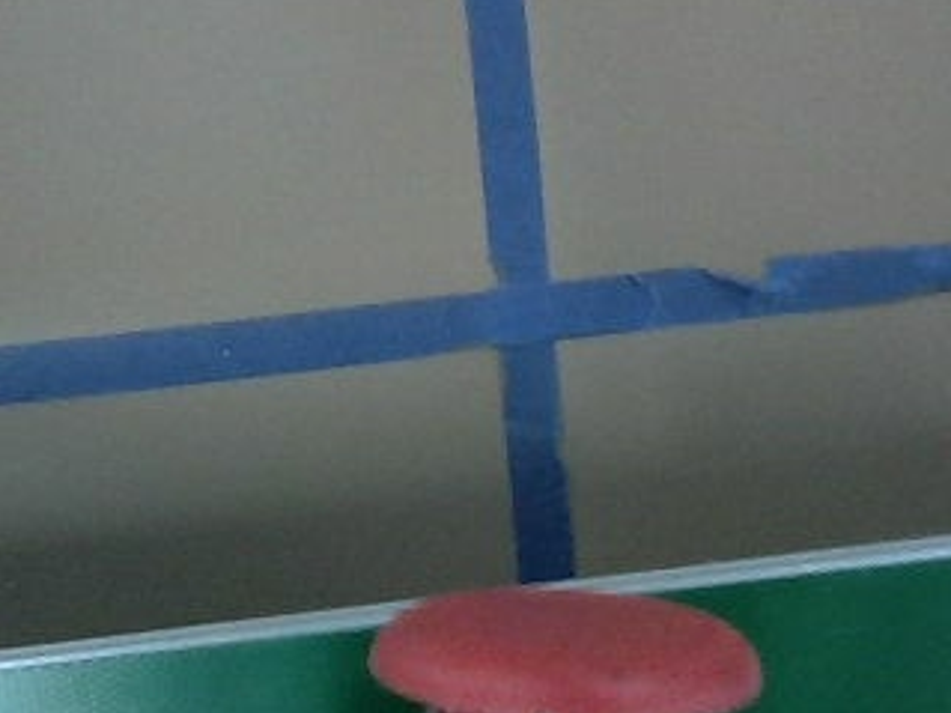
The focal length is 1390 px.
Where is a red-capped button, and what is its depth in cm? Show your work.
Location: (535, 675)
Endpoints: (370, 666), (757, 690)
Apparent size = sqrt((757 - 370)**2 + (690 - 666)**2) = 388 px
Physical size ~ 4.3 cm
Distance = focal length * physical size / apparent size = 1390 * 4.3 / 388 = 15.4 cm
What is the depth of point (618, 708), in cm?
14.4
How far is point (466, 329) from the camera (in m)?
0.24
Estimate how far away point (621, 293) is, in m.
0.24
